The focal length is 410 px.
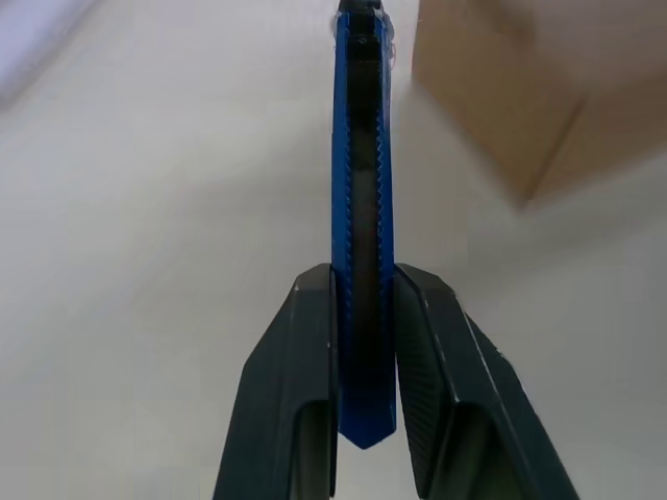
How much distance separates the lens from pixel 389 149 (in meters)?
0.101

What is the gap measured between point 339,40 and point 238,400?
0.318 feet

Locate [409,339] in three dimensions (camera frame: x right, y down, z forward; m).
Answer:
(0.014, 0.016, 0.075)

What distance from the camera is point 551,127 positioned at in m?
0.137

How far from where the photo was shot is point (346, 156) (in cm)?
10.0

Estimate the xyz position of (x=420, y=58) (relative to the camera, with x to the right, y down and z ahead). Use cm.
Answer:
(4.4, -9.6, 20.0)

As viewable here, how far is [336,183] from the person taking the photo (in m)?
0.100

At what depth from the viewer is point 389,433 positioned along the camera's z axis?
0.086 meters

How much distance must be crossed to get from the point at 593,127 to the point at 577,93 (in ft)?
0.071

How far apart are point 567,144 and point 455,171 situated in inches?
2.05

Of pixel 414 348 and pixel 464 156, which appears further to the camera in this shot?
pixel 464 156

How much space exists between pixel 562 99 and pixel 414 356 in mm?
105

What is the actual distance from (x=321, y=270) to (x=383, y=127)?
3.9cm

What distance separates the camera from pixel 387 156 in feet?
0.325

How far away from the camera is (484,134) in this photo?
176 millimetres

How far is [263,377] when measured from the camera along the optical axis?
2.45 inches

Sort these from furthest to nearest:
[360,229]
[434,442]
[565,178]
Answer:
[565,178] > [360,229] > [434,442]

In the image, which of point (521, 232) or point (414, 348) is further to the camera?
point (521, 232)

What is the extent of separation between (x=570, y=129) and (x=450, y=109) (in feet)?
0.233

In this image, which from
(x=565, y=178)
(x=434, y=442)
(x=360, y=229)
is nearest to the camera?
(x=434, y=442)

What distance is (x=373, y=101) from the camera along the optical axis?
0.105 m

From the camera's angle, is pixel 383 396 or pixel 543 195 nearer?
pixel 383 396

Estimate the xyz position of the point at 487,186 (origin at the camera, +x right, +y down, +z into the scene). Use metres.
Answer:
(0.068, -0.029, 0.178)
